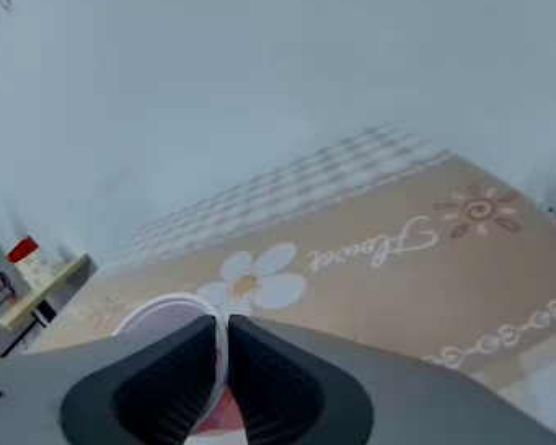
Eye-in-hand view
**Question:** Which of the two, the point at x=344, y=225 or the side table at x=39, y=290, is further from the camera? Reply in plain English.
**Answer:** In terms of distance to the camera, between the point at x=344, y=225 and the side table at x=39, y=290 the larger belongs to the side table at x=39, y=290.

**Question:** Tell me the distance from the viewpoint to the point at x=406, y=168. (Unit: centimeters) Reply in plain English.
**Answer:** The camera's distance to the point at x=406, y=168 comes out to 43.3 centimeters.

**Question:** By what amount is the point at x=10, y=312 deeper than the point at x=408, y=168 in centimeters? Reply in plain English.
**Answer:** The distance from the camera to the point at x=10, y=312 exceeds that to the point at x=408, y=168 by 35.5 centimeters.

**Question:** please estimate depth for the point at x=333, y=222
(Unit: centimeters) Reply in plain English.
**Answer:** The picture puts the point at x=333, y=222 at a depth of 40.2 centimeters.

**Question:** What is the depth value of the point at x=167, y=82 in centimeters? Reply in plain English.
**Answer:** In this image, the depth of the point at x=167, y=82 is roughly 69.8 centimeters.

